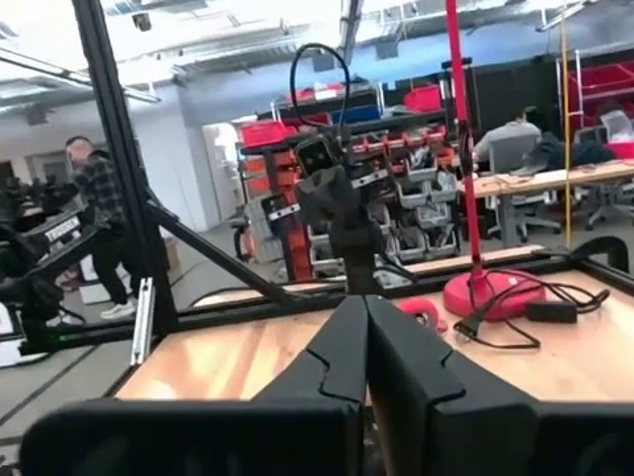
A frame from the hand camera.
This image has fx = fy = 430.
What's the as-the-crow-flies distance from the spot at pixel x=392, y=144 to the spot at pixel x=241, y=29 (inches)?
123.2 inches
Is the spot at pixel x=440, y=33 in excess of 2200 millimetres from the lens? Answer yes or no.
yes
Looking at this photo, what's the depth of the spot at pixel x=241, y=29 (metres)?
4.515 metres
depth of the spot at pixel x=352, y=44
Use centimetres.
461.5 centimetres
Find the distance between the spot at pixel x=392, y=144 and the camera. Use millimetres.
2182 millimetres
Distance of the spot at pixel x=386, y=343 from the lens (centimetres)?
7.9 centimetres
